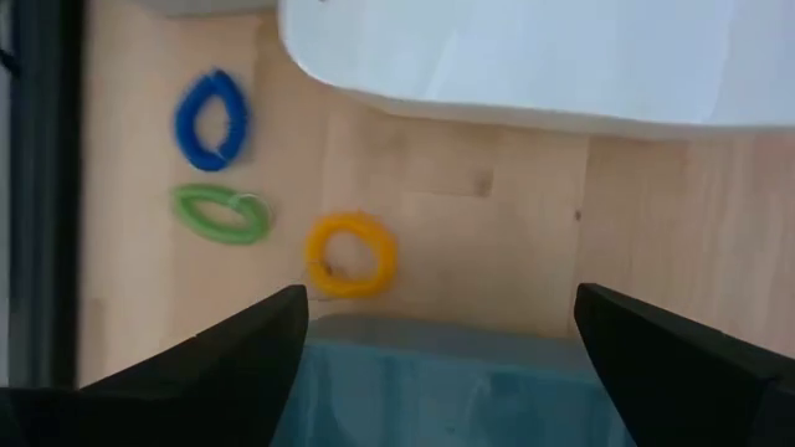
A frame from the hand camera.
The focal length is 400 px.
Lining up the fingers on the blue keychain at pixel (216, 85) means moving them 11 centimetres to the left and 5 centimetres up.
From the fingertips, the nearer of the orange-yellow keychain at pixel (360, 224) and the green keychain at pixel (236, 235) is the orange-yellow keychain.
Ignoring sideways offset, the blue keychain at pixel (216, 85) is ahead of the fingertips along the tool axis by 14 centimetres.
